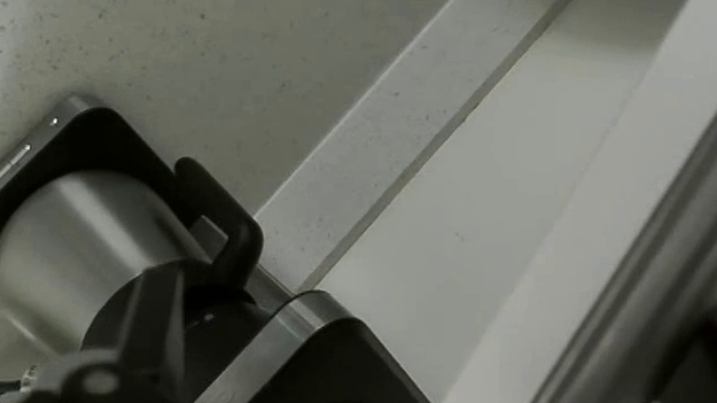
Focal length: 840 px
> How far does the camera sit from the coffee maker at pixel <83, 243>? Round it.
58 centimetres.
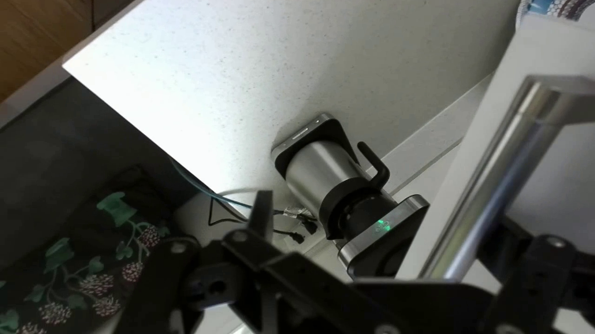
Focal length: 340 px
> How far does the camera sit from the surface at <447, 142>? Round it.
87 centimetres.
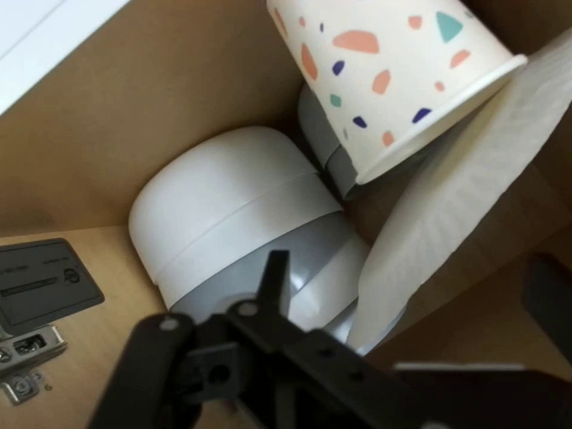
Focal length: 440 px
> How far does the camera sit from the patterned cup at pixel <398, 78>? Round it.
16 centimetres.
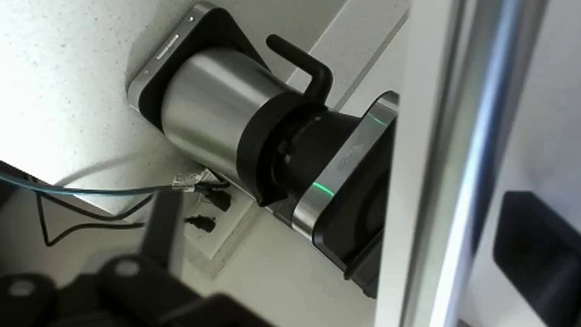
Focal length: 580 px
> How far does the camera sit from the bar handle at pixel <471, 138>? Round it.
12 centimetres.
